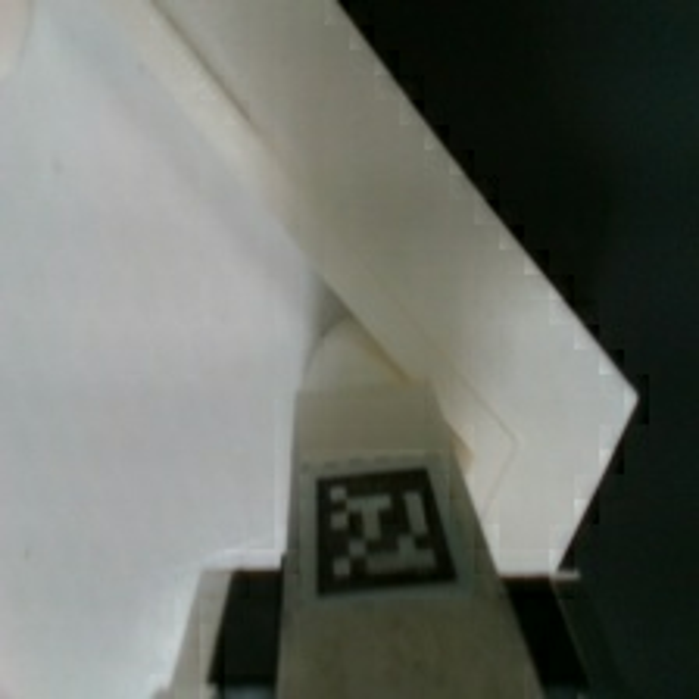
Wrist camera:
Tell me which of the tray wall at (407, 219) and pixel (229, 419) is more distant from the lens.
pixel (229, 419)

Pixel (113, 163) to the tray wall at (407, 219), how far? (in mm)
76

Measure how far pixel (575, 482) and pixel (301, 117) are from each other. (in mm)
78

